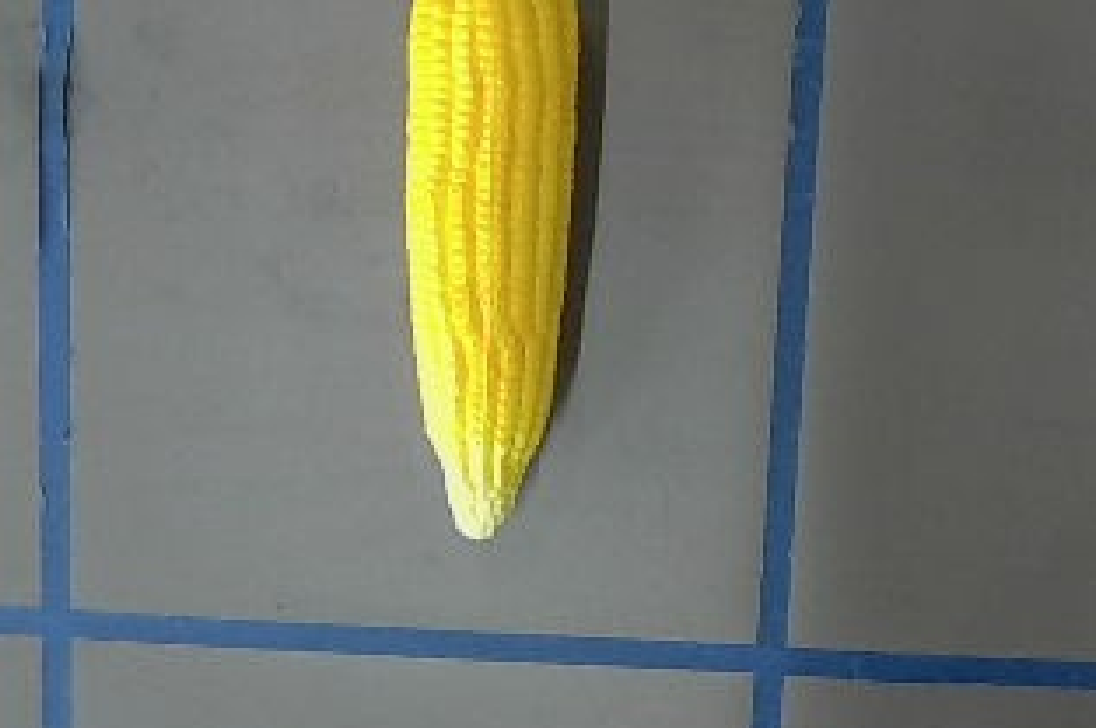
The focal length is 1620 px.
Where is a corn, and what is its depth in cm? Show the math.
Location: (488, 232)
Edge pixels: (407, 245), (565, 245)
Apparent span = 565 − 407 = 158 px
True span ≈ 4.7 cm
Distance from the camera = focal length × true span ÷ apparent span = 1620 × 4.7 ÷ 158 = 48.2 cm
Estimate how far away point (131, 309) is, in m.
0.530
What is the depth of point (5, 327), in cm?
53.1
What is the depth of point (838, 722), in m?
0.549
